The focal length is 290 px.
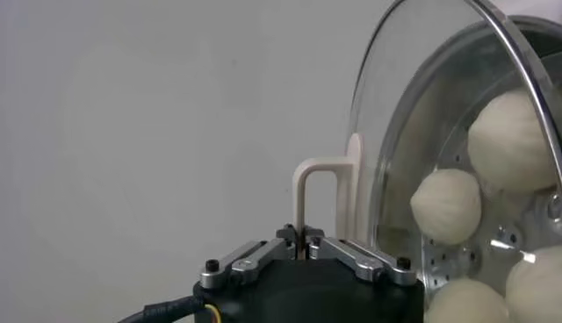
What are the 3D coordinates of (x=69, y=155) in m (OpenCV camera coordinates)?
(-0.419, -0.017, 0.559)

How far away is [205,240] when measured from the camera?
1.908 ft

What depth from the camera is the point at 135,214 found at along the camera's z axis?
1.888 ft

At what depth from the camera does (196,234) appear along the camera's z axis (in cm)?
58.0

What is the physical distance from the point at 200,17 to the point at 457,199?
19.64 inches

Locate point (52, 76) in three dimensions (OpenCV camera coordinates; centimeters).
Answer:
(-43.7, -16.5, 53.8)

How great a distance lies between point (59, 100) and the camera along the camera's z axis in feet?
1.782

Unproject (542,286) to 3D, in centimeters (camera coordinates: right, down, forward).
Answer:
(14.6, 6.9, 16.2)

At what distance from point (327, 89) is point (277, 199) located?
0.230 meters

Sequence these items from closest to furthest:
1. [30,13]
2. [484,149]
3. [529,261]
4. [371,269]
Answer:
[371,269] < [529,261] < [484,149] < [30,13]

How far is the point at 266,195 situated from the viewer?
0.565 m

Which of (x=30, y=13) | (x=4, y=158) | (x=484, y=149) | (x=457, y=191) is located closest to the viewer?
(x=484, y=149)

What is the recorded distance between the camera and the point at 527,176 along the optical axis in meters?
0.199

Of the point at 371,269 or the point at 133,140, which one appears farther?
the point at 133,140

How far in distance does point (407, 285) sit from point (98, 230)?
622 mm

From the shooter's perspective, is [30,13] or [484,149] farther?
[30,13]

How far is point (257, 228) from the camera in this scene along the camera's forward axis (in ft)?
1.890

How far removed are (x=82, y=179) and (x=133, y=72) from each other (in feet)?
0.771

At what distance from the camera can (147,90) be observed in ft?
1.768

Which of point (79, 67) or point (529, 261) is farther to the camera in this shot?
point (79, 67)

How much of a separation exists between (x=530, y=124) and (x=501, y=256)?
113 millimetres

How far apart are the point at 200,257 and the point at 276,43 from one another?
0.442 meters

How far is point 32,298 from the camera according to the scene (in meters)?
0.608
